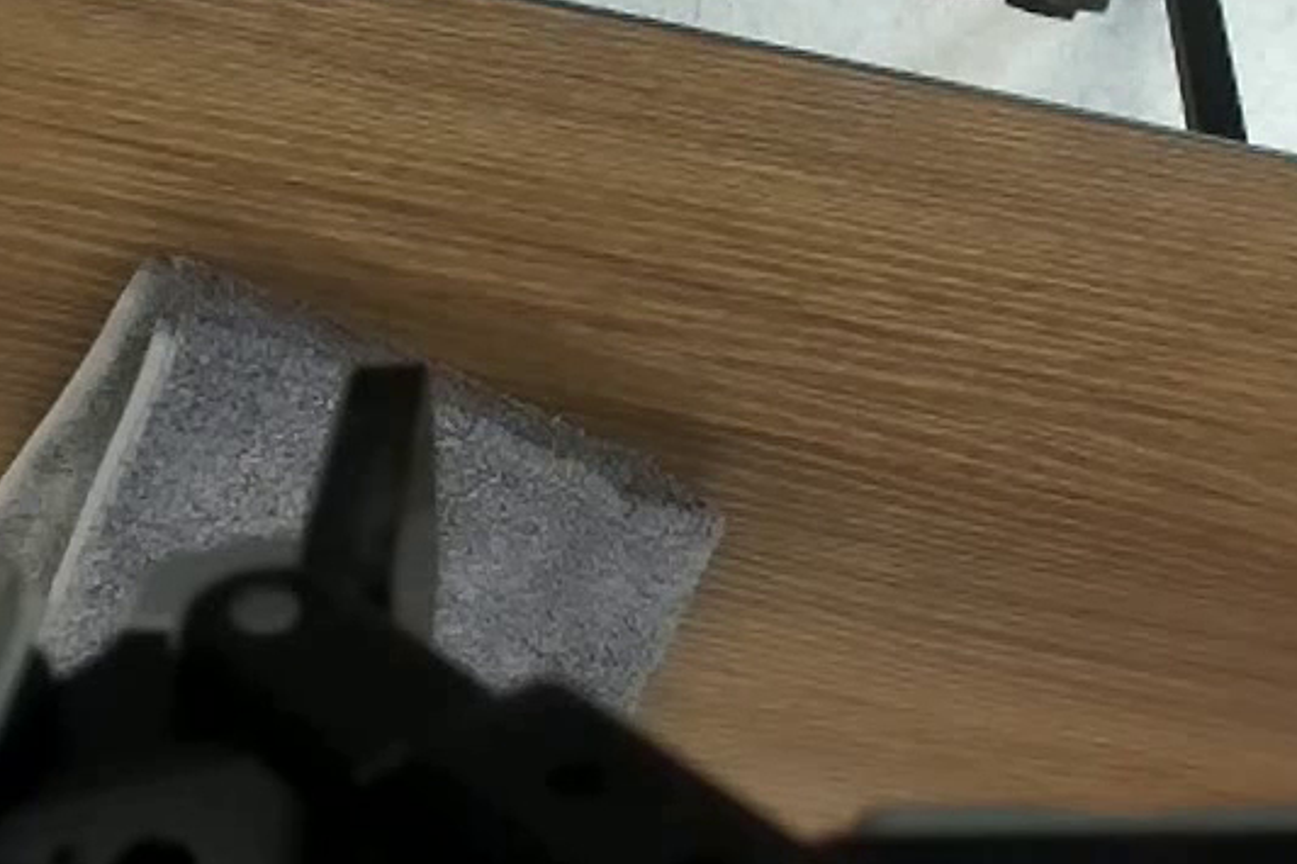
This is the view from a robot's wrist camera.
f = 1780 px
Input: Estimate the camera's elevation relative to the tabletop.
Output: The camera is at 472 mm.
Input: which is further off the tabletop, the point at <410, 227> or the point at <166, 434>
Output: It's the point at <166, 434>.
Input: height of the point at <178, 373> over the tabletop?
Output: Its height is 49 mm.
